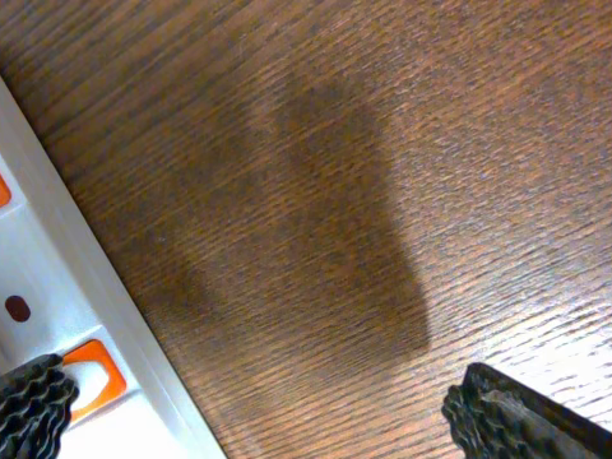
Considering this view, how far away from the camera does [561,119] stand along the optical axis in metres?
0.10

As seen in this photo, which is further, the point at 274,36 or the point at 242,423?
the point at 242,423

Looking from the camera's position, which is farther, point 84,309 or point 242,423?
point 242,423

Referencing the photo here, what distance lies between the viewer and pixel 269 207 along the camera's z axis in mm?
110

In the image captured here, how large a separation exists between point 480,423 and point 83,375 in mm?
91

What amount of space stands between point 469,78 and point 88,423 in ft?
0.41

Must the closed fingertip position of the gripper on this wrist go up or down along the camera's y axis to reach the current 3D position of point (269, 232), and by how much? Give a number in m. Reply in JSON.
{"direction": "up", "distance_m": 0.034}

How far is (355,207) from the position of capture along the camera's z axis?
0.11 meters

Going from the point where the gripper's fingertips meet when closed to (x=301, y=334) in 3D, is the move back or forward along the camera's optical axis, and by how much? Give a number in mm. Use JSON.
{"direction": "forward", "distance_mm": 22}

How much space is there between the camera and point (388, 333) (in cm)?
11.4

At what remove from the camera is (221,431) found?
0.12 meters

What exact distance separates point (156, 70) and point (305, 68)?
0.04m

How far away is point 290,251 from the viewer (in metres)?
0.11

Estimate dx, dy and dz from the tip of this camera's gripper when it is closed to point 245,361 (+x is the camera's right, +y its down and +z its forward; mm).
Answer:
(-8, 4, 24)

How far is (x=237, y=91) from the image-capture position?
105 mm

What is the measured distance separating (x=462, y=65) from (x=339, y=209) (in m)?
0.04

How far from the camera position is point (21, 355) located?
93mm

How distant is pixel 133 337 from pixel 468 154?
0.10 m

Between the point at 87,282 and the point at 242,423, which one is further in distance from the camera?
the point at 242,423

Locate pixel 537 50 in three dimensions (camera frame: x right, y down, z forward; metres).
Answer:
(0.053, -0.041, 0.099)

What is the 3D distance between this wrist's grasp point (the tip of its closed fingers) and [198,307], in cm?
3.3

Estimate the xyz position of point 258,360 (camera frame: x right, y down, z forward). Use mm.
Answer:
(-14, 38, 118)

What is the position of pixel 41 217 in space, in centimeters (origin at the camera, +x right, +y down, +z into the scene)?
(-6.5, -0.3, 9.5)

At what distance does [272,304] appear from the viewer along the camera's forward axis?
0.12 meters
